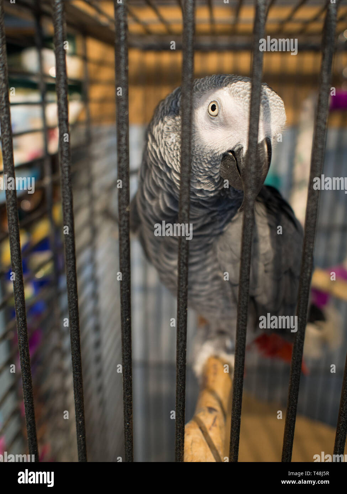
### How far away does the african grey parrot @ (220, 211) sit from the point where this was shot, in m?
Approximately 0.367 m.

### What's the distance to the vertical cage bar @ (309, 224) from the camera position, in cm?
Approximately 24.6 cm.

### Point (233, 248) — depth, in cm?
Approximately 38.0 cm.

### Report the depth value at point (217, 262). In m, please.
Approximately 0.400 m.

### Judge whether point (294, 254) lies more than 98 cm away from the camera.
No.

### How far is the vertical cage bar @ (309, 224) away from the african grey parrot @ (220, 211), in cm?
Approximately 12.8 cm.

